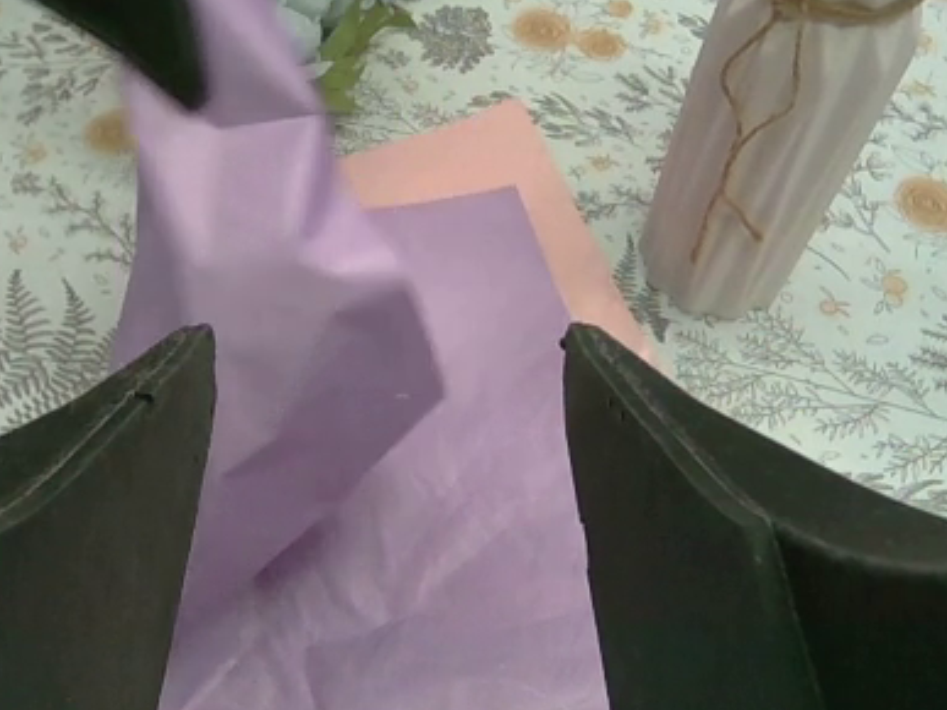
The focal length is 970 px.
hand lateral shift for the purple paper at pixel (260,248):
left: 4.1 cm
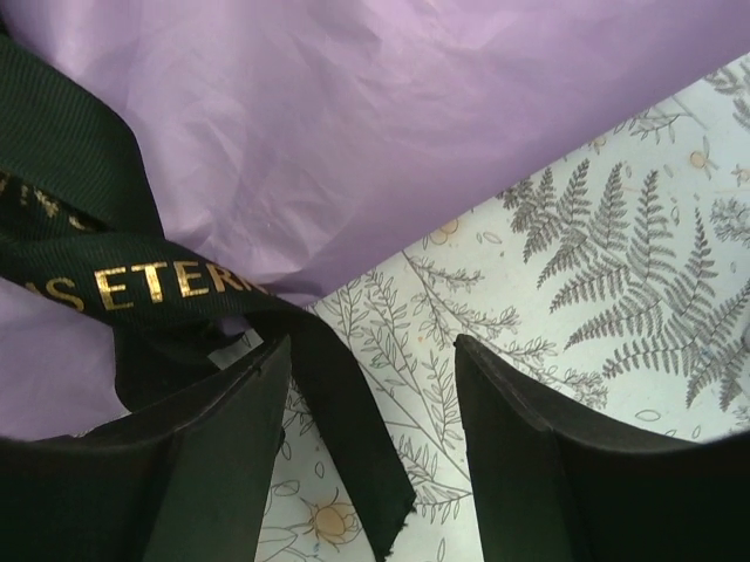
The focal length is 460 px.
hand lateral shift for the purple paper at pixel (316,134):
left: 1.5 cm
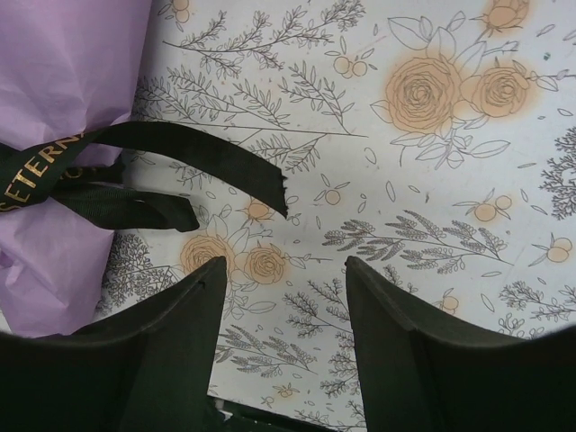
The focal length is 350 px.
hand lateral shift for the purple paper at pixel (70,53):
left: 10.2 cm
